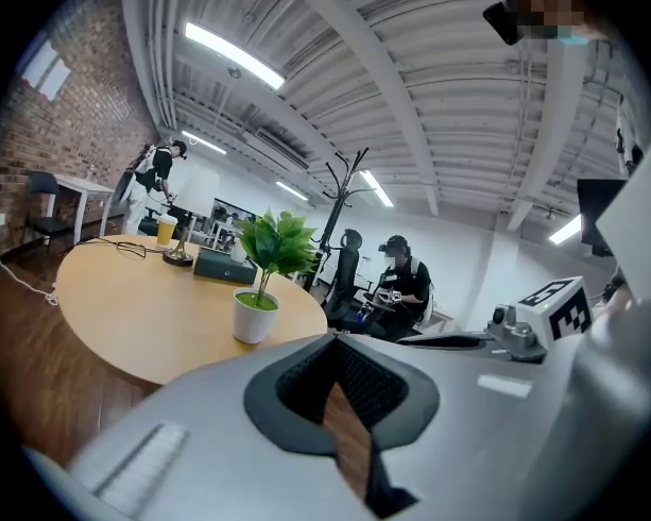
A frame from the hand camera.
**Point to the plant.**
[259, 293]

